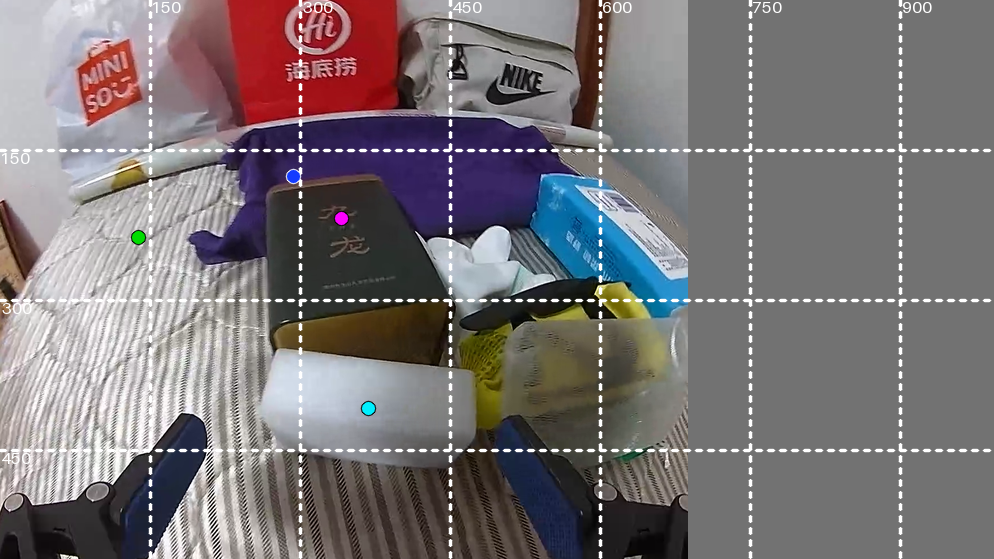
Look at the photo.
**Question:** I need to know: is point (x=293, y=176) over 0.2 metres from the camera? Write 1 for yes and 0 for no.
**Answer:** 1

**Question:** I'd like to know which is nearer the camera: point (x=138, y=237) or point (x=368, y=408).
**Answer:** Looks like point (x=368, y=408).

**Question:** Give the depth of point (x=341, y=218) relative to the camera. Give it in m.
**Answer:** Looks like 0.182 metres.

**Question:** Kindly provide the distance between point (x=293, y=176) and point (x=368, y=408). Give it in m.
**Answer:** roughly 0.283 metres

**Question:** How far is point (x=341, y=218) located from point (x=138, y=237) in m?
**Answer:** About 0.233 metres.

